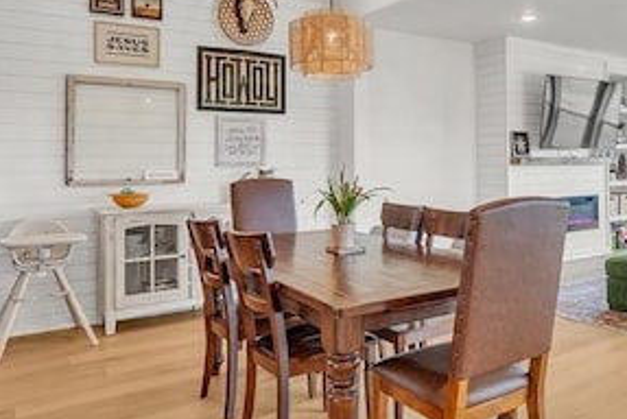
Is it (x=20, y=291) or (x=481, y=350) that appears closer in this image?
(x=481, y=350)

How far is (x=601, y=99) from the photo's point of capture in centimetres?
676

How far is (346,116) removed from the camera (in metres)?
5.55

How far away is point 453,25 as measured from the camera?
5.55m

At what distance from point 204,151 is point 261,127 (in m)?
0.54

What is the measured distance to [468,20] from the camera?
5.36 meters

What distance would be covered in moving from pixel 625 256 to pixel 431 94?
108 inches

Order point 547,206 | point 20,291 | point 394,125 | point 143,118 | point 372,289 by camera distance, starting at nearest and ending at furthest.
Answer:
point 547,206, point 372,289, point 20,291, point 143,118, point 394,125

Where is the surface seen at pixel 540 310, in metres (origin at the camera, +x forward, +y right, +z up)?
(1.99, 0.81, -0.36)

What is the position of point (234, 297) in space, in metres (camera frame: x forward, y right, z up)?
(2.78, -0.32, -0.38)

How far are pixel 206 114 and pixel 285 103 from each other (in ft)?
2.34

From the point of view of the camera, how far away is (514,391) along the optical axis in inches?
80.5

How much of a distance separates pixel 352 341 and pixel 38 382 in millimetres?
2375

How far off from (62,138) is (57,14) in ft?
3.00

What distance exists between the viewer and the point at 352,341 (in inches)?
81.2

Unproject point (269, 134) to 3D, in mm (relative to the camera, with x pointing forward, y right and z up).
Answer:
(5363, -347, 697)

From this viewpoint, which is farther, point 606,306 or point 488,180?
point 488,180

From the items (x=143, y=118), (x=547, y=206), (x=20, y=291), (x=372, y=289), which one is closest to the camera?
(x=547, y=206)

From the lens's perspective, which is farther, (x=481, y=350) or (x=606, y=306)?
(x=606, y=306)

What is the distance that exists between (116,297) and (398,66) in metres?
3.39

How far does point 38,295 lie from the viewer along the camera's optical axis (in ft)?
15.4

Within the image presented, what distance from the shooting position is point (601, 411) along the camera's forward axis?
2.79m

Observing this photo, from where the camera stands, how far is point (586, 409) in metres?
2.82
